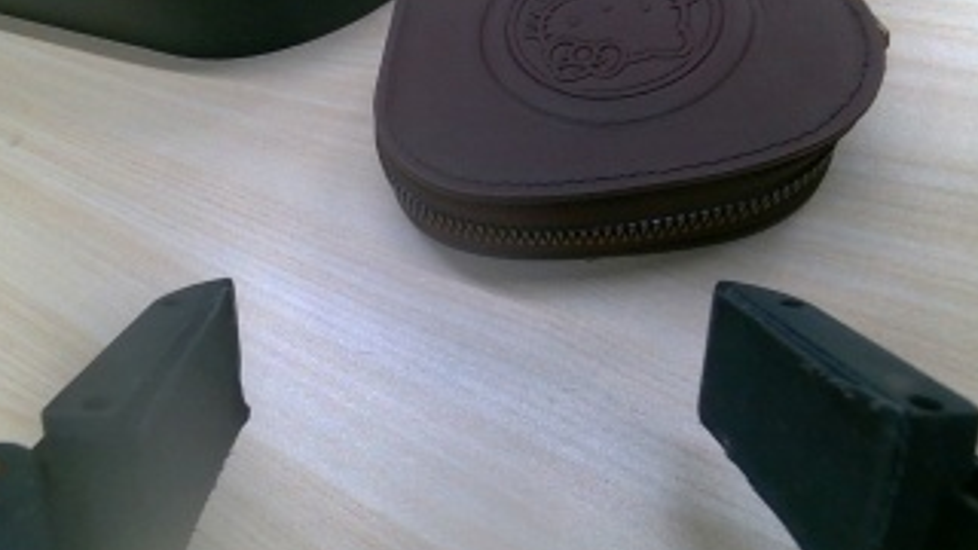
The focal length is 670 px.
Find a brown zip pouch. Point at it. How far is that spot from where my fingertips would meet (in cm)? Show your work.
Where the fingertips would meet: pixel (464, 316), depth: about 11.2 cm
Brown zip pouch: pixel (631, 77), depth: about 14.4 cm
Forward = object depth - fingertip depth = 14.4 - 11.2 = 3.2 cm
Right of the fingertips: about 3.9 cm
Down from the fingertips: about -5.0 cm
Distance = sqrt(forward^2 + right^2 + down^2) = sqrt(3.2^2 + 3.9^2 + (-5.0)^2) = 7.1 cm
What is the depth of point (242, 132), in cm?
20.6
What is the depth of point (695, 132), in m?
0.133
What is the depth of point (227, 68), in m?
0.224
